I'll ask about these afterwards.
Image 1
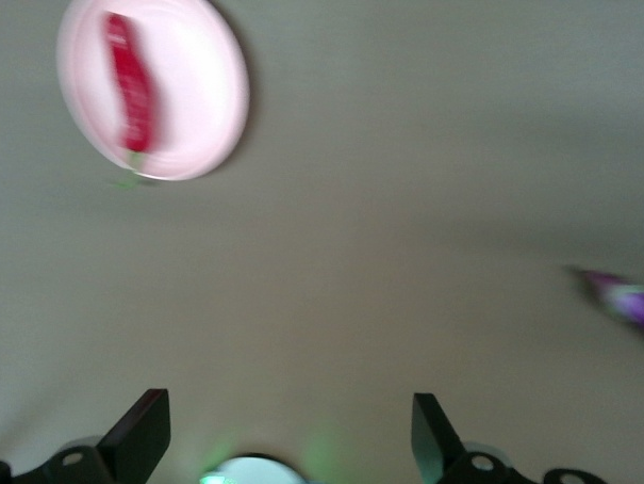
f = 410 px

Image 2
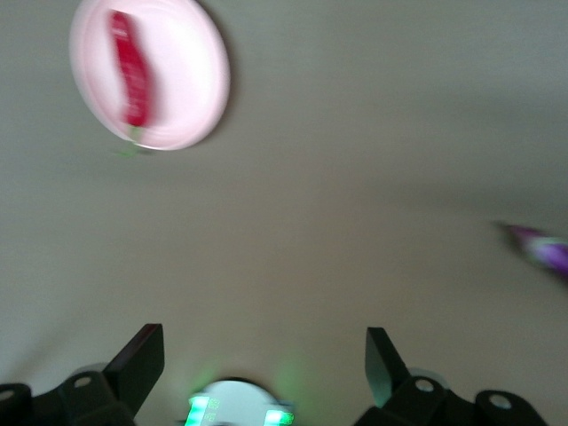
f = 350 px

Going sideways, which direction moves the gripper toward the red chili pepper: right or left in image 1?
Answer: Left
